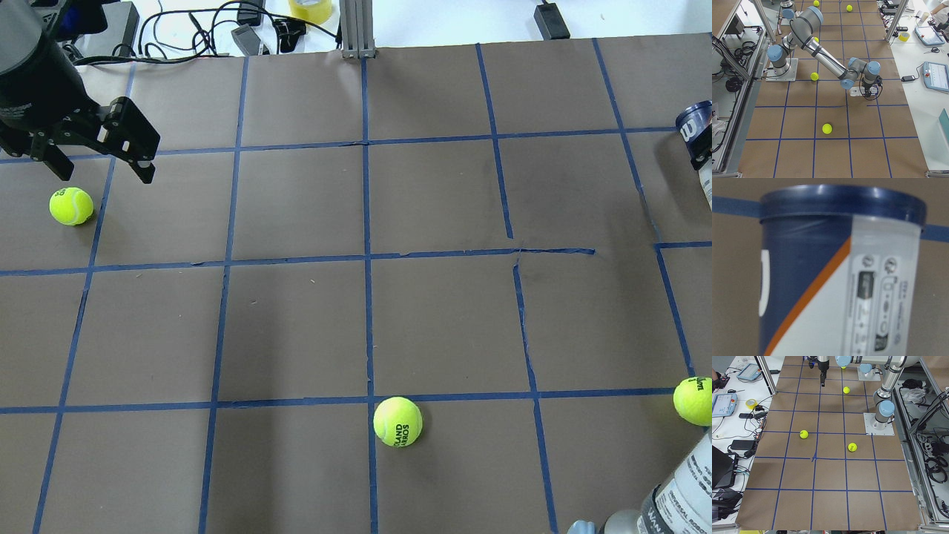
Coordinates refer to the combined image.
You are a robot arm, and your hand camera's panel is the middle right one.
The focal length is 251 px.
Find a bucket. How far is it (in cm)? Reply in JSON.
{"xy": [843, 283], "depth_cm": 9.0}
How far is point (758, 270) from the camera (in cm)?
16.3
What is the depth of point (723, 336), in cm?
16.9
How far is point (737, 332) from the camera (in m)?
0.168
